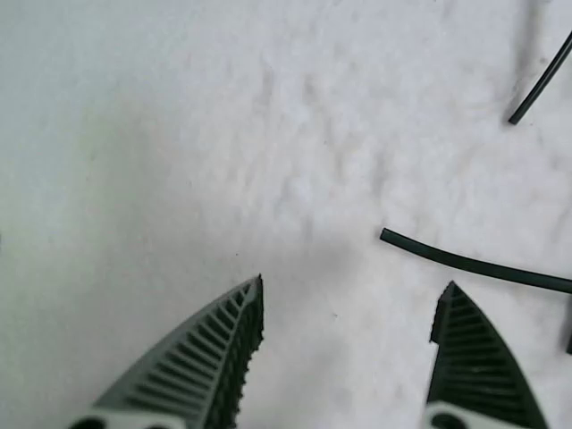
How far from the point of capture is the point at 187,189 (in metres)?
0.167

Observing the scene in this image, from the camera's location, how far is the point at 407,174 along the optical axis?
0.511ft

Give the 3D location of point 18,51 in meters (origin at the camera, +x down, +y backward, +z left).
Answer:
(-0.074, -0.189, 0.120)

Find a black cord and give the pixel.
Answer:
(473, 264)

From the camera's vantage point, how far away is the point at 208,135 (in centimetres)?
16.9

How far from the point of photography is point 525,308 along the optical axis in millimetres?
143

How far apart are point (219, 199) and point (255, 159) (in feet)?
0.072

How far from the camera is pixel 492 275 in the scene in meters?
0.144

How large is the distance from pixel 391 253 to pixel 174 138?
10.0 centimetres

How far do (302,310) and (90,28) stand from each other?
0.513 ft

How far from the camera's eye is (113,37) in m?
0.183

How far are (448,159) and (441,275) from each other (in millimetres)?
44

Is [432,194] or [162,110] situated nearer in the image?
[432,194]

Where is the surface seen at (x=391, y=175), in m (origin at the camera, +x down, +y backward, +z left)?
(-0.013, -0.157, -0.044)

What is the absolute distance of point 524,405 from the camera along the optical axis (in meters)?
0.078

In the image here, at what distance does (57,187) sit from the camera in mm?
175

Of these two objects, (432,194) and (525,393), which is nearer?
(525,393)

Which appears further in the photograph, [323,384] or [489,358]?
[323,384]
